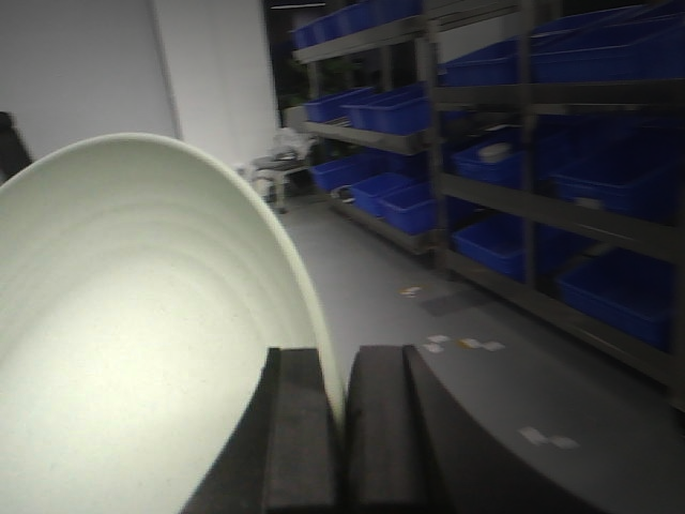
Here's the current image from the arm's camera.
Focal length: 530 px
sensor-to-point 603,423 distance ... 1.56 m.
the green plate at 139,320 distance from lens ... 0.18 m.
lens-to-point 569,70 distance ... 1.62 m.
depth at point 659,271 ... 1.79 m.
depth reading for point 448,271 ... 2.61 m.
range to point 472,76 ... 2.08 m.
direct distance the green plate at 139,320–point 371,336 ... 2.13 m.
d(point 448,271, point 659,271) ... 0.97 m.
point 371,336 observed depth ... 2.27 m.
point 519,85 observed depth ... 1.83 m.
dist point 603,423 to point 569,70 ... 1.04 m.
